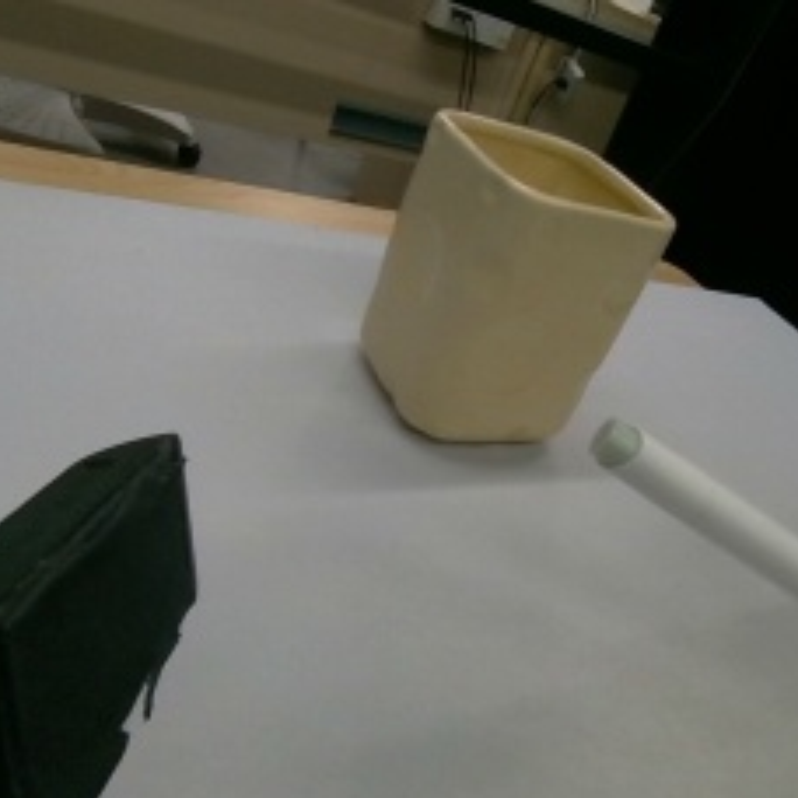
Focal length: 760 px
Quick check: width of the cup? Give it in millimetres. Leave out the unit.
98
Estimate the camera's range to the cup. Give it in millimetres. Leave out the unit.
249
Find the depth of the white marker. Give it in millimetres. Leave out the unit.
176
